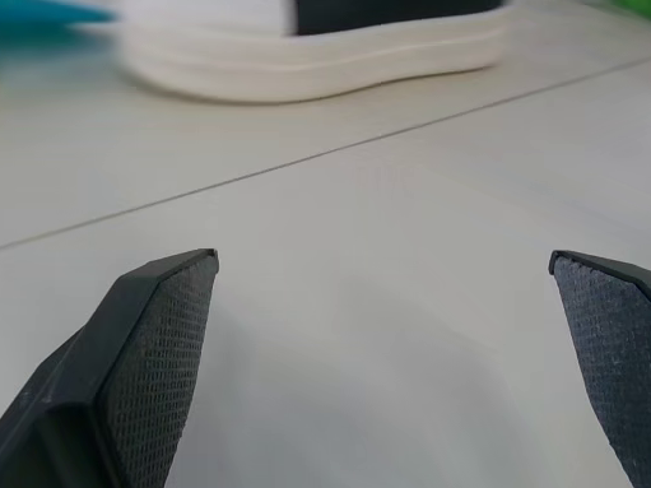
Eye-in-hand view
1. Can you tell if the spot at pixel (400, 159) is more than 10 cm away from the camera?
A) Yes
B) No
A
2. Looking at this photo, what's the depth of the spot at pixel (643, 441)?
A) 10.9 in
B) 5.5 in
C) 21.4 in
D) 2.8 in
D
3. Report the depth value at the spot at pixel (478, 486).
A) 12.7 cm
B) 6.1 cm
A
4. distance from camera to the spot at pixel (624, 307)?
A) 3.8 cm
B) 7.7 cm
B
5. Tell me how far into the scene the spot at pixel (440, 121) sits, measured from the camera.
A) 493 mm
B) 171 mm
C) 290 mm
C
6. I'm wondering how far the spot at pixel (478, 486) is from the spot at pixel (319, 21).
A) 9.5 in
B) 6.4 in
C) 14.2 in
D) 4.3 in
A
